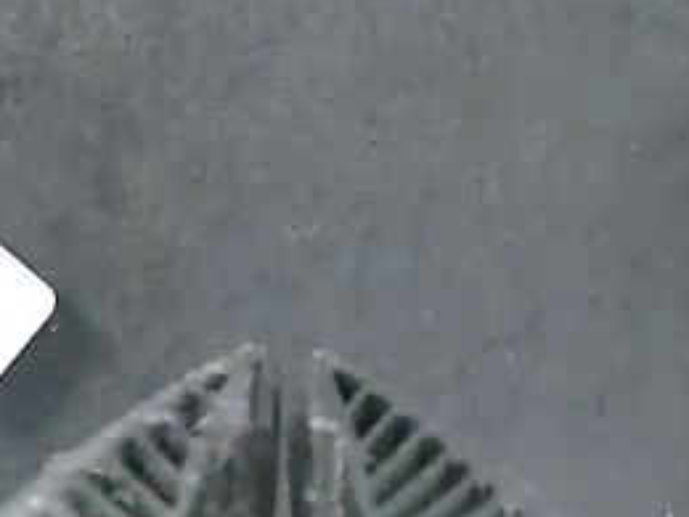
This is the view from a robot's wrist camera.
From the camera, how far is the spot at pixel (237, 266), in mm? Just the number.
244
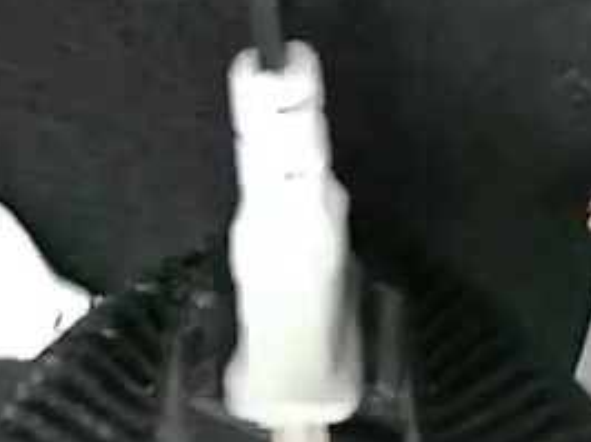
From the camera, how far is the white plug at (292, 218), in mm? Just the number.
106
